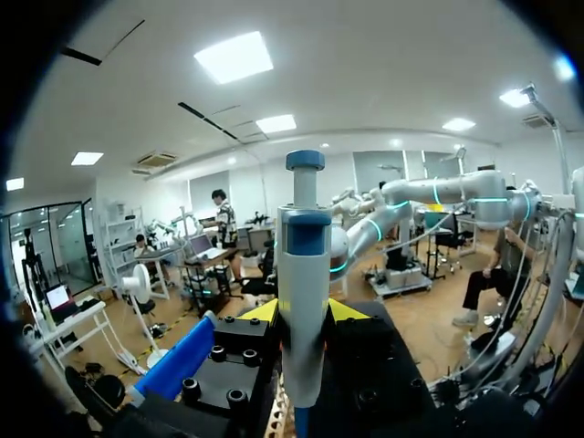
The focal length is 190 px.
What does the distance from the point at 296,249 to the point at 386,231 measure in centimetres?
66.5

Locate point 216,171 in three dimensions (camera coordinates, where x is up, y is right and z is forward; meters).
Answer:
(1.701, -2.510, 5.180)

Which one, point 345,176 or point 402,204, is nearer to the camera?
point 402,204

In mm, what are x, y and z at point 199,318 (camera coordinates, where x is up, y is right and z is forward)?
(-1144, -1290, 2013)

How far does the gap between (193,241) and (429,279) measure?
10.179 ft

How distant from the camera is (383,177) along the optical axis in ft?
16.64

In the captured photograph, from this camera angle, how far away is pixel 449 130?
3.14 meters

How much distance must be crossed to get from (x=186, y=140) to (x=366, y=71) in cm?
298.7

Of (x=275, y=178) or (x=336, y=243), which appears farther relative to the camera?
(x=275, y=178)

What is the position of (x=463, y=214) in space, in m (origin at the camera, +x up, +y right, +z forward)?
(0.294, 3.499, 3.112)

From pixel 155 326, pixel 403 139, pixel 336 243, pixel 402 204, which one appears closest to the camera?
pixel 336 243

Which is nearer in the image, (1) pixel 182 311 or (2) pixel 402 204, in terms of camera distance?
(2) pixel 402 204

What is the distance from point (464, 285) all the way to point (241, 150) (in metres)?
4.66

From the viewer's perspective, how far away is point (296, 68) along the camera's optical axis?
1.48 meters

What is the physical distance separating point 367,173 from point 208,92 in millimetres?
4599

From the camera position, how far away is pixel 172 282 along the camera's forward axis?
123.98 inches

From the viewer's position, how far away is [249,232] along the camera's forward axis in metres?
4.36

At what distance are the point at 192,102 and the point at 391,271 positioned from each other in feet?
10.33

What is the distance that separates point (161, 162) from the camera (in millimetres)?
3291

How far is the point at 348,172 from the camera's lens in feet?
16.95

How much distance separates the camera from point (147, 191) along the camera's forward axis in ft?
13.07

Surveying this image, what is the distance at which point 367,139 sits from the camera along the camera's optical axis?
3917 millimetres

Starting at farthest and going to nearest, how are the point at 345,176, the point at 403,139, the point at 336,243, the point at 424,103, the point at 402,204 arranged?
the point at 345,176 > the point at 403,139 > the point at 424,103 > the point at 402,204 > the point at 336,243
